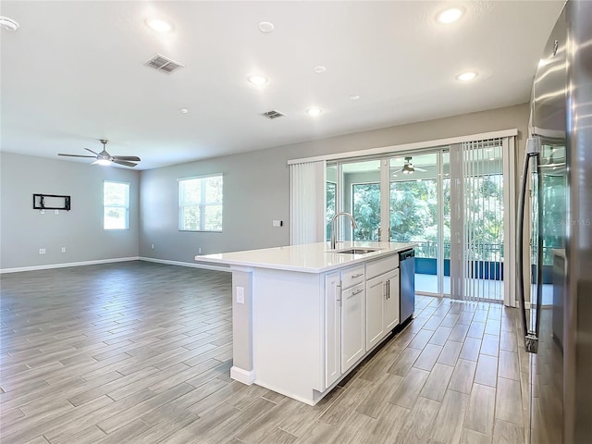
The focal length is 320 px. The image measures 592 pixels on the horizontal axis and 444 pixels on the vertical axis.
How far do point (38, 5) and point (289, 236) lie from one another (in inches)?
190

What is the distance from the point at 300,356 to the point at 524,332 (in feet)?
4.15

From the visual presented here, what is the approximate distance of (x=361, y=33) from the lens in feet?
8.46

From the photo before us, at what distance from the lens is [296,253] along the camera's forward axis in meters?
2.68

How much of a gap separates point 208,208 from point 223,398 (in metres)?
6.29

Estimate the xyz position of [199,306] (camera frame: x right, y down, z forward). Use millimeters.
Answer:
(-1318, 1154, 4312)

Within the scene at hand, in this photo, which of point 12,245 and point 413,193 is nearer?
point 413,193

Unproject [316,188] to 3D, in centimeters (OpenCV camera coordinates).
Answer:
(39, -63, 592)

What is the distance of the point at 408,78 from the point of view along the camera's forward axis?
134 inches

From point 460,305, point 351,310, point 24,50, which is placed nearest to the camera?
point 351,310

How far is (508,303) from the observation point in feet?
14.0

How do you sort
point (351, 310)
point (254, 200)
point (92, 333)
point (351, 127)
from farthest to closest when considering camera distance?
point (254, 200) > point (351, 127) > point (92, 333) > point (351, 310)

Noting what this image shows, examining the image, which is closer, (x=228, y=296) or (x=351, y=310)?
(x=351, y=310)

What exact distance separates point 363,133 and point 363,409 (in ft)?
14.8

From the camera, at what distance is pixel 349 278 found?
2.27m

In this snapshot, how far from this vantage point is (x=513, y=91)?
3.77 metres

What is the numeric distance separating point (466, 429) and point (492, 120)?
4.07 meters

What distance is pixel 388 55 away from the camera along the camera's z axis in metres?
2.93

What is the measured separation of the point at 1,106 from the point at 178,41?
3.29 m

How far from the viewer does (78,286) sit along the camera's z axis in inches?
224

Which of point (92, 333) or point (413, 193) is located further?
point (413, 193)

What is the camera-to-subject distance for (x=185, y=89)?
12.0 feet

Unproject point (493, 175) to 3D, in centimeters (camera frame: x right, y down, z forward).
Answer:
(272, -64, 436)
